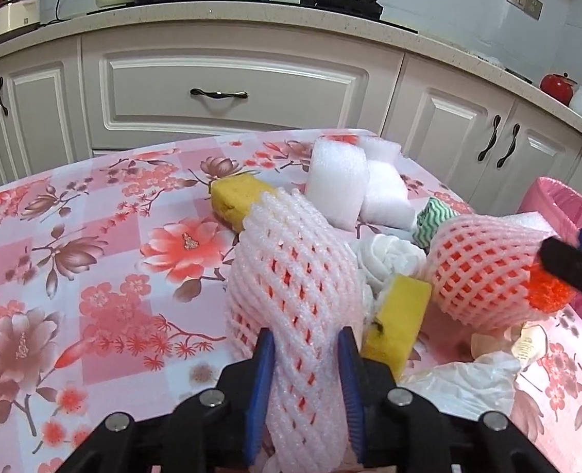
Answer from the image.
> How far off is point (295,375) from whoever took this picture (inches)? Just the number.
3.9
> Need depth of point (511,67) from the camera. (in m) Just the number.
0.951
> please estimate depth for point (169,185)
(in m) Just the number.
0.320
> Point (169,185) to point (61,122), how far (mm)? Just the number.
666
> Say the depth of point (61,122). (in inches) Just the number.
26.2
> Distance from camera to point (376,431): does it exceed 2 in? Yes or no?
Yes.
